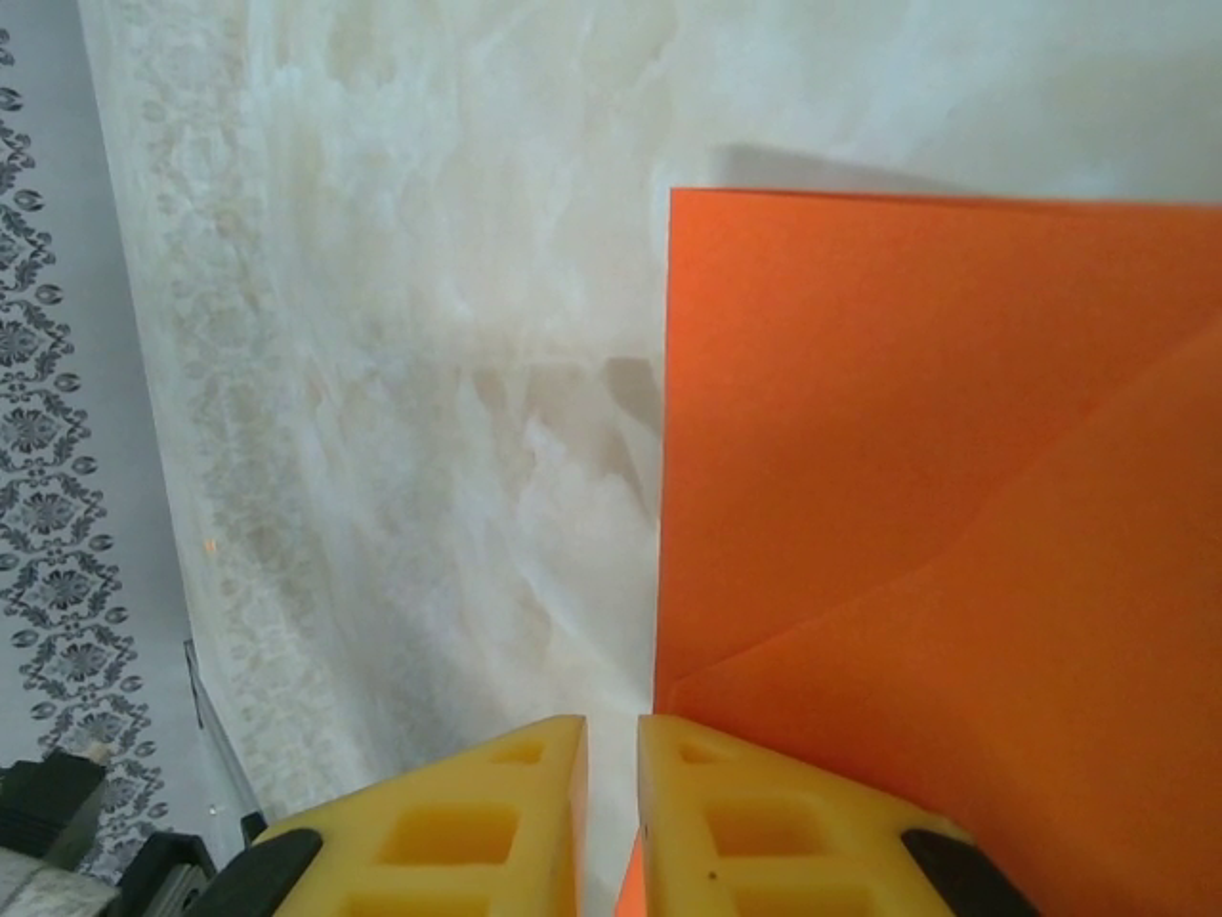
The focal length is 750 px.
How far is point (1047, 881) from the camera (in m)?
0.058
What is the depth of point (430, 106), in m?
0.120
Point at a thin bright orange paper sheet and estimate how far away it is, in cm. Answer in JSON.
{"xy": [944, 478], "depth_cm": 5.8}
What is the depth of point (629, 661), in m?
0.104
